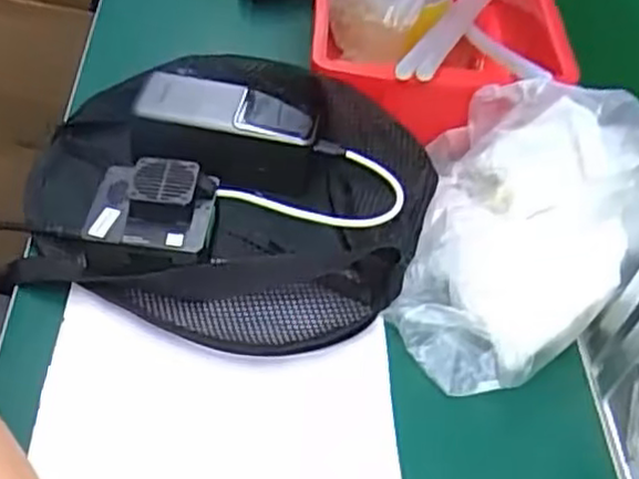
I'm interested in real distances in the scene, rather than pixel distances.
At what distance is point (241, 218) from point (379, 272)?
0.10m

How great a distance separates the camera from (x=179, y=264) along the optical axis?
1.495 ft

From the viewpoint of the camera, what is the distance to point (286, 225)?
0.48 meters

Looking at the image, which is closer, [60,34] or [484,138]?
[484,138]

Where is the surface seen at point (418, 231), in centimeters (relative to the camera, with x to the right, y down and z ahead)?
(5.9, -0.4, 49.3)

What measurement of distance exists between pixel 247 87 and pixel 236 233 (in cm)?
11.1

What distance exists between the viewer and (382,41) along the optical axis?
60.9 centimetres

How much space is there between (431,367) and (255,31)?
428mm

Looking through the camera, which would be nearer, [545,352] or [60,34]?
[545,352]

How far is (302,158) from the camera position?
518 mm

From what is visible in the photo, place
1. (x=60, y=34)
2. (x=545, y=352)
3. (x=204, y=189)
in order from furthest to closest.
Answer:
(x=60, y=34) → (x=204, y=189) → (x=545, y=352)

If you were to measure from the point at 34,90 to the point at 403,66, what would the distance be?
0.67 meters

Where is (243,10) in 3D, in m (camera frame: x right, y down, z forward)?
(-0.078, -0.223, 0.757)

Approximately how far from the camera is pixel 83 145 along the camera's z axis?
54.5 centimetres

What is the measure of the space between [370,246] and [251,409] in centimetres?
14.2

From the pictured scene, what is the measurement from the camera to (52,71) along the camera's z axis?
97.7 cm

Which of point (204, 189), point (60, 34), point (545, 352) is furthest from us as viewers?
point (60, 34)

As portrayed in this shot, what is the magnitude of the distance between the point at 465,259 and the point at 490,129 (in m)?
0.09

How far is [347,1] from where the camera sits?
2.028 ft

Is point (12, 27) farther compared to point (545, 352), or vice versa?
point (12, 27)

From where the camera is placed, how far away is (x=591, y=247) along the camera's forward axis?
47.6 cm

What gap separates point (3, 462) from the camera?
33.0 centimetres

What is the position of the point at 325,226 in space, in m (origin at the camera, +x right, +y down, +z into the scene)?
(0.001, -0.007, 0.475)
